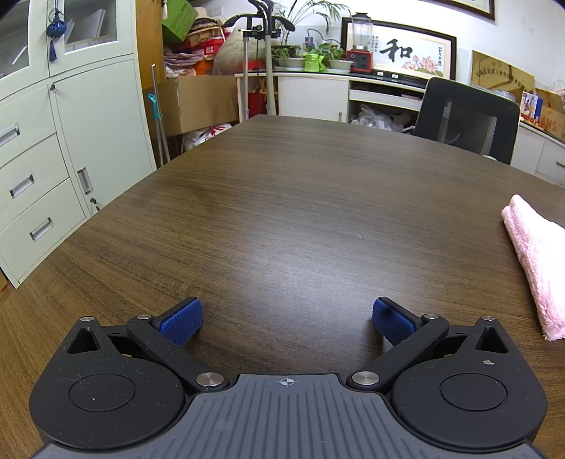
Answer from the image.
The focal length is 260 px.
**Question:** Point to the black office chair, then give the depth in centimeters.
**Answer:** (465, 117), 82.9cm

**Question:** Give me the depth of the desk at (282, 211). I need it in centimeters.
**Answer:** approx. 24.3cm

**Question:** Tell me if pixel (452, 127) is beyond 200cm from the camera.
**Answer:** no

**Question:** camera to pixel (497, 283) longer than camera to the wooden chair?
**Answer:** There isn't a wooden chair in this view.

